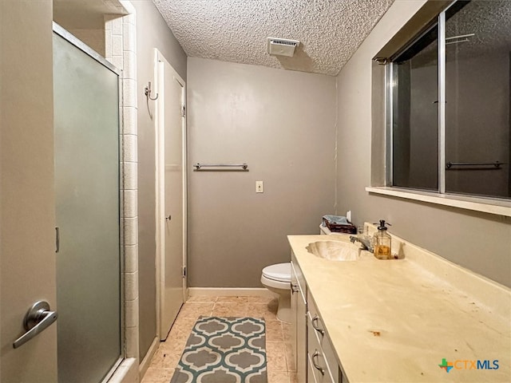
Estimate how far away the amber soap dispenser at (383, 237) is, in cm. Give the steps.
Endpoints: (382, 219), (382, 259)
Real size ≈ 21.1 cm
Size in the image = 259 − 219 = 40 px
Focal length ≈ 260 px
Depth = focal length × real size ÷ size in the image = 260 × 21.1 ÷ 40 = 137.2 cm
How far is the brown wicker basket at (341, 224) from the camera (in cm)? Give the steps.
Endpoints: (322, 222), (355, 226)
Real size ≈ 26.1 cm
Size in the image = √((355 − 322)² + (226 − 222)²) = 33 px
Depth = focal length × real size ÷ size in the image = 260 × 26.1 ÷ 33 = 205.6 cm
